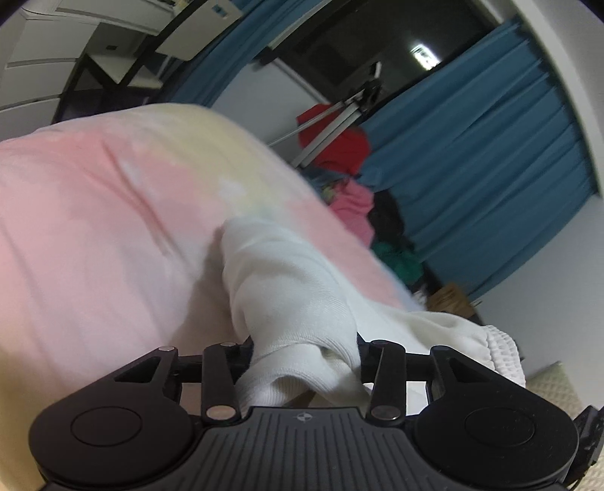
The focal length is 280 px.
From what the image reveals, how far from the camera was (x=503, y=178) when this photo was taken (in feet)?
4.940

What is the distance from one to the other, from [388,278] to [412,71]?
1.536m

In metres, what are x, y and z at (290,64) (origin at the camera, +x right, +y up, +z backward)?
(-0.092, 1.322, -1.542)

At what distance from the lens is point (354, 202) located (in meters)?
1.510

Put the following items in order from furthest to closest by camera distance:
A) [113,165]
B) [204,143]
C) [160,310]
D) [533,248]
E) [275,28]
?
[533,248] → [275,28] → [204,143] → [113,165] → [160,310]

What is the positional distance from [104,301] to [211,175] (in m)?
0.312

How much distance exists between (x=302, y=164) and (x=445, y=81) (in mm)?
1059

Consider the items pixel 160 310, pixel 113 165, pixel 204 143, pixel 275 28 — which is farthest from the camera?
pixel 275 28

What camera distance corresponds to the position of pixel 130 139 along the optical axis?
327 millimetres

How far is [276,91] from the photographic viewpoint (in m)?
1.570

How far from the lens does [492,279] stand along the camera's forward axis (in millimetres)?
1839

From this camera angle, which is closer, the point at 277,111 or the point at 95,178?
the point at 95,178

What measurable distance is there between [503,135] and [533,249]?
0.914 metres

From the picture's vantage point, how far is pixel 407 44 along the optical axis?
1370 millimetres

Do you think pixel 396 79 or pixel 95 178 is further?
pixel 396 79

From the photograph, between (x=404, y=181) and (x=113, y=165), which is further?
(x=404, y=181)

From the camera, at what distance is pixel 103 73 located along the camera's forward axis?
0.808 metres

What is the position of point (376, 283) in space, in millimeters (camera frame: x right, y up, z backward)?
(183, -52, -697)

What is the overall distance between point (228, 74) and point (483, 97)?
1633 mm

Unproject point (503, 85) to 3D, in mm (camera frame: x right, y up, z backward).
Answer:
(1285, 1148, -1209)

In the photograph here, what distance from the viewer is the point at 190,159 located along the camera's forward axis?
0.414 metres

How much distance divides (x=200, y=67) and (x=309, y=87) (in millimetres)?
725

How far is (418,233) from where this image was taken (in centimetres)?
179.6
